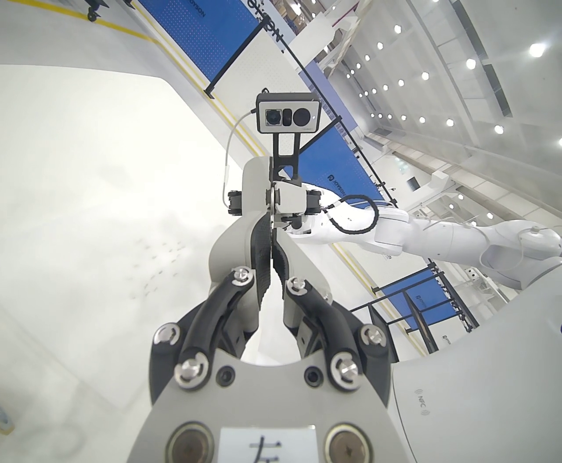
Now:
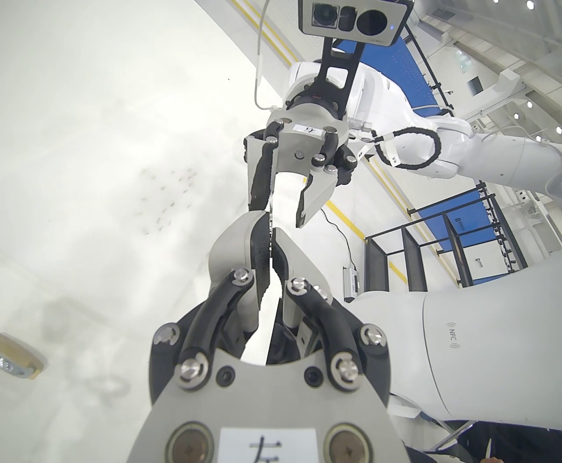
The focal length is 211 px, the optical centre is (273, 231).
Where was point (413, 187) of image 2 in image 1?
[374, 267]
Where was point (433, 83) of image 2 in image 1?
[377, 182]
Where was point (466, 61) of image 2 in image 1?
[403, 166]
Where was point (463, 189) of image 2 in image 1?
[417, 269]
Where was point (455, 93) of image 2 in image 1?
[397, 190]
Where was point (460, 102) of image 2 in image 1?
[402, 197]
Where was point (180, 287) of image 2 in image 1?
hidden
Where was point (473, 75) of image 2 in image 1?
[410, 175]
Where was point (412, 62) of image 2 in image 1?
[360, 167]
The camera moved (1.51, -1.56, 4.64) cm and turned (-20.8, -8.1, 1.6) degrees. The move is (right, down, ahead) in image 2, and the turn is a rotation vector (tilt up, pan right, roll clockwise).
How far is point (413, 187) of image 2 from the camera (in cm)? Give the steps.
Match in image 1: (374, 267)
Lens distortion: small
Without the rotation = (374, 267) rotated by (20.8, 8.1, -1.6) degrees = (415, 186)
Parallax in x = 415 - 413 = 2 px, too small to triangulate
Depth by eye ≈ 377.1 cm
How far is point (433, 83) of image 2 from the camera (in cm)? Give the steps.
Match in image 1: (377, 182)
Lens distortion: too large to triangulate
Depth by eye ≈ 263.9 cm
